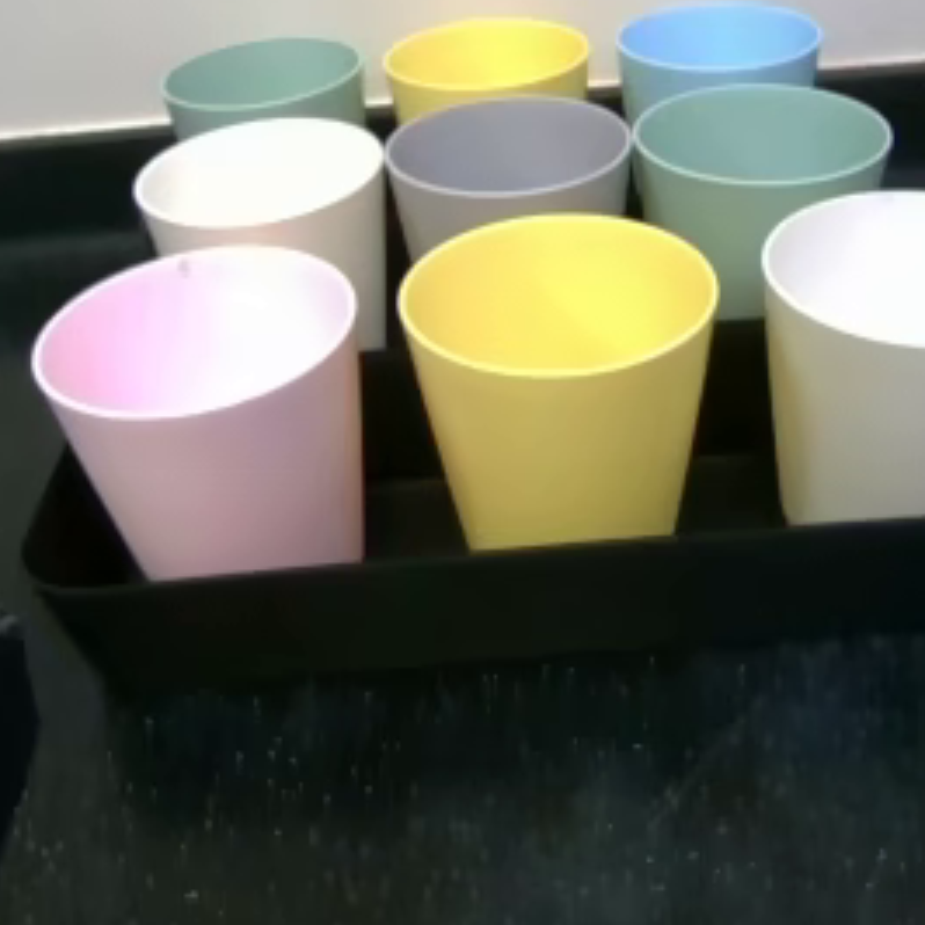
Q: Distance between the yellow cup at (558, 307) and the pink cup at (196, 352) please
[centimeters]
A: 9.9 cm
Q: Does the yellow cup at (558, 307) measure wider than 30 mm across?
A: Yes
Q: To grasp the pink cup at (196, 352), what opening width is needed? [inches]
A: 2.6 in
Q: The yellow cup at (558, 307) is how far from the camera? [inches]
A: 12.3 in
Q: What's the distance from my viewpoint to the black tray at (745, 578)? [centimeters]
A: 27.5 cm
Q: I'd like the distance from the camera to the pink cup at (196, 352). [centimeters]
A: 30.1 cm
